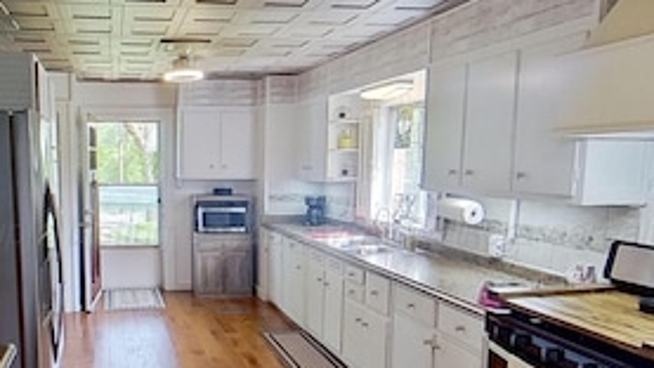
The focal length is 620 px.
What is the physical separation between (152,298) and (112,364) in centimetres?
197

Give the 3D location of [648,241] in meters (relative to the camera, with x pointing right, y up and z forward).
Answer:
(1.29, -0.26, 2.96)

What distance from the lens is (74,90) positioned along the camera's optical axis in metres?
5.89

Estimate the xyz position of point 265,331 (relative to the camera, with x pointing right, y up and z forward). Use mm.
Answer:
(-552, -1272, 5233)

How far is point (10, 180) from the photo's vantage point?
2.14 meters

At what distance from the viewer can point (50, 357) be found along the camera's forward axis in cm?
250

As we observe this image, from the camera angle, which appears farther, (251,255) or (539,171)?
(251,255)

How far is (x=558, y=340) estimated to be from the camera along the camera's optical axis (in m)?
2.39

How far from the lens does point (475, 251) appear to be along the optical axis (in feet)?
13.3

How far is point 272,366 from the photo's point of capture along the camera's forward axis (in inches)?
172

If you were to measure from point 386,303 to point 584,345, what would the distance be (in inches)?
60.8

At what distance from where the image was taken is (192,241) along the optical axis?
6.49 m

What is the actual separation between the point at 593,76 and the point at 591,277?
3.16 feet

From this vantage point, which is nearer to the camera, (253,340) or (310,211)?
(253,340)

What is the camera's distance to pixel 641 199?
294cm

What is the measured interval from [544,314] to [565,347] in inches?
5.5

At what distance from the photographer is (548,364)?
2.42 metres

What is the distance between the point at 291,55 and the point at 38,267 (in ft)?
10.8

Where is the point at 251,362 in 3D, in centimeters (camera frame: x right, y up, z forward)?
(-57, -131, 443)

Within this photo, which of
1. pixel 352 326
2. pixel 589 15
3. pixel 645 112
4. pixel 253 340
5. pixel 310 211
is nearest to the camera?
pixel 645 112

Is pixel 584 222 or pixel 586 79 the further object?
pixel 584 222

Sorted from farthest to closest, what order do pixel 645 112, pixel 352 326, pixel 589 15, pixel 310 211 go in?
pixel 310 211, pixel 352 326, pixel 589 15, pixel 645 112

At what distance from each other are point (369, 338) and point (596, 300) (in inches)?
61.3
